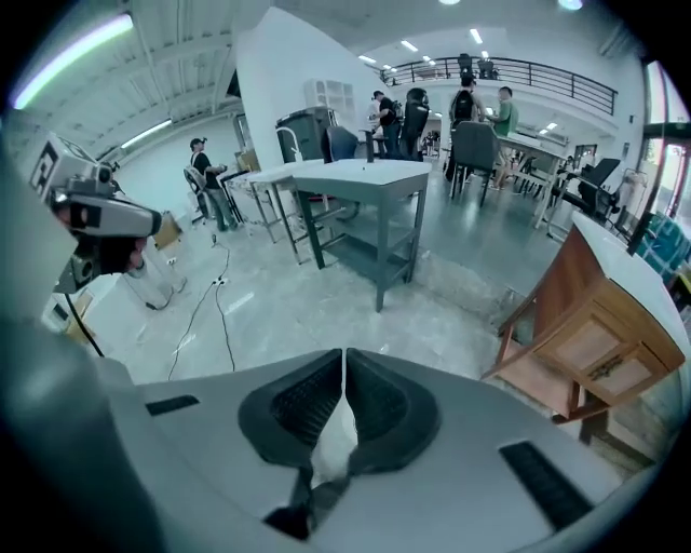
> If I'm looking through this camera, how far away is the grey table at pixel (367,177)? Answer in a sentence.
Its depth is about 586 mm.
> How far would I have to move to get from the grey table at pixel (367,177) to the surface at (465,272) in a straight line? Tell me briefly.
740 mm
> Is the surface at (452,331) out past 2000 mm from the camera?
no
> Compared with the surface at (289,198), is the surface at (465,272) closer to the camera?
yes
